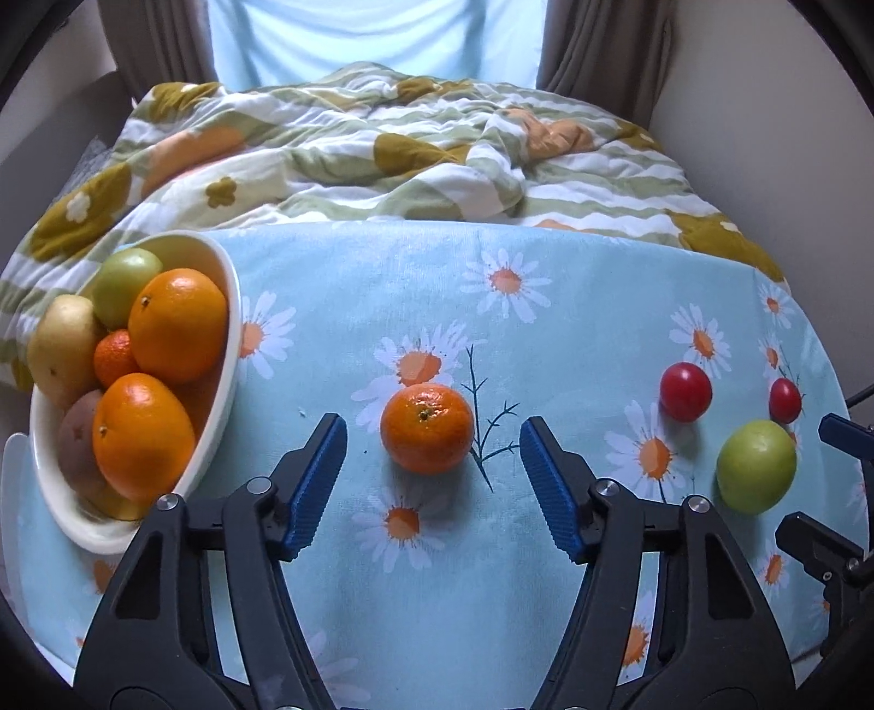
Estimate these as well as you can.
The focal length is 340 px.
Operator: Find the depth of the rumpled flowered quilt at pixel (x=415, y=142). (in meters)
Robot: The rumpled flowered quilt at pixel (x=415, y=142) is at a depth of 0.534 m.
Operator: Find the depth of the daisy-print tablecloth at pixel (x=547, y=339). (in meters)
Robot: The daisy-print tablecloth at pixel (x=547, y=339) is at a depth of 0.174 m.
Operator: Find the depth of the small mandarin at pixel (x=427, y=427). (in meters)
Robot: The small mandarin at pixel (x=427, y=427) is at a depth of 0.118 m.
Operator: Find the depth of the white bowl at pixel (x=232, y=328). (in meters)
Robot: The white bowl at pixel (x=232, y=328) is at a depth of 0.129 m.
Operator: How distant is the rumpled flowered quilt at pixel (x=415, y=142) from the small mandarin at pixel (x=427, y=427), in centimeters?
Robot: The small mandarin at pixel (x=427, y=427) and the rumpled flowered quilt at pixel (x=415, y=142) sit about 56.1 cm from each other.
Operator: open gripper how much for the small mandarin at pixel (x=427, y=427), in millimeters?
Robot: The estimated width of the small mandarin at pixel (x=427, y=427) is 36 mm.
